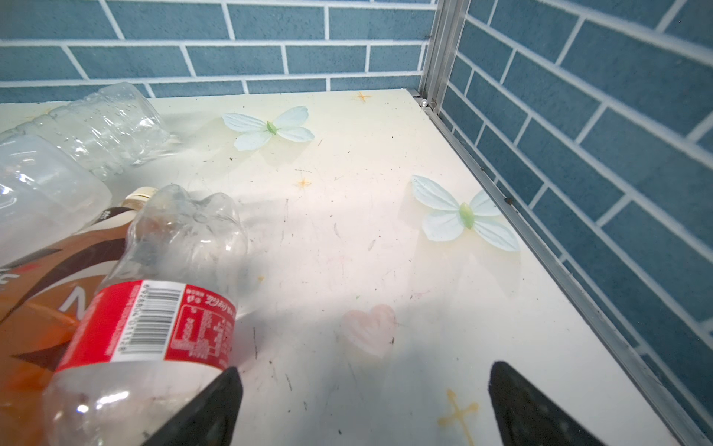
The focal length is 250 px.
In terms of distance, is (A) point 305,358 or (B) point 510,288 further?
(B) point 510,288

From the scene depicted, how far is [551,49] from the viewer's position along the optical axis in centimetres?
24.9

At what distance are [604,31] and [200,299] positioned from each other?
0.344m

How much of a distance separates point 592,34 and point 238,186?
338 mm

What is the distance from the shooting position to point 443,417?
0.142 m

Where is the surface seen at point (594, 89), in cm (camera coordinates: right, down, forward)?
(20.2, -11.8, 21.9)

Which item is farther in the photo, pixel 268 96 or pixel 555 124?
pixel 268 96

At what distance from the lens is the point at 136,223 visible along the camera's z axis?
145 millimetres

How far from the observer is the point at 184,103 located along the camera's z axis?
0.324m

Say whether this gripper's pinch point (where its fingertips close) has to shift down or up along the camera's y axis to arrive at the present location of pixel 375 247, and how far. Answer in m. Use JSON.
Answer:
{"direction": "up", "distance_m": 0.039}

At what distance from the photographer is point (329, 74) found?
1.296 feet

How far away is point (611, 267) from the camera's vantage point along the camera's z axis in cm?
22.6

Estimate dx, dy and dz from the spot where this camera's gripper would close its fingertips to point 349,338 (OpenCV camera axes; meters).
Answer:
(-0.008, 0.013, 0.070)

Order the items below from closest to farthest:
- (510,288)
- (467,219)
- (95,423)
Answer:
(95,423) → (510,288) → (467,219)

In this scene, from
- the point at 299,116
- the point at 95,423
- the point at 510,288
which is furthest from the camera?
the point at 299,116

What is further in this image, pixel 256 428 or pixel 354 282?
pixel 354 282

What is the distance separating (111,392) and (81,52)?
420 millimetres

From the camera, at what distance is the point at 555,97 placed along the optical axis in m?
0.252

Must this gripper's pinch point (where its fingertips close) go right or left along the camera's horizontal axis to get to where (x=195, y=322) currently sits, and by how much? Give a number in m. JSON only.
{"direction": "left", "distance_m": 0.076}

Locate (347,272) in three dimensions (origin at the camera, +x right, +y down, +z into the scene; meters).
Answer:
(-0.011, 0.028, 0.193)

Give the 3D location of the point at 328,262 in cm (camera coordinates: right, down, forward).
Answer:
(-2.7, 2.1, 19.8)

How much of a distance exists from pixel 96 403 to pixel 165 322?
0.099 feet

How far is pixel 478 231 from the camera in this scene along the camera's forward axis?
23.1 cm

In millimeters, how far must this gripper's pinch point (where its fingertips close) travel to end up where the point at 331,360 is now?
68

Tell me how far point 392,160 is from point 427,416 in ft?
0.746

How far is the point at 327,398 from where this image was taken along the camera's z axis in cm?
14.3

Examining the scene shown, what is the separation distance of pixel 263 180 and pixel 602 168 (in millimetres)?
311
